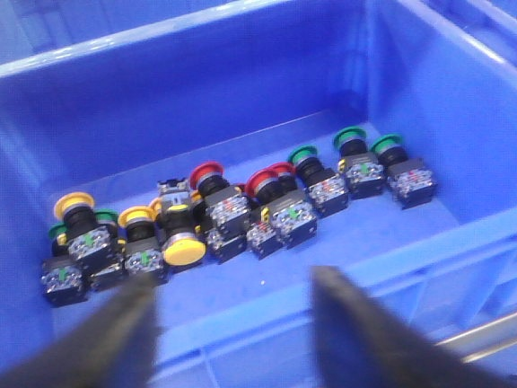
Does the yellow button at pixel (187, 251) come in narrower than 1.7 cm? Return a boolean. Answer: false
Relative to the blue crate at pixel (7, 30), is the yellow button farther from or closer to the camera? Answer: closer
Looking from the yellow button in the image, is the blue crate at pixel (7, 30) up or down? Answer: up
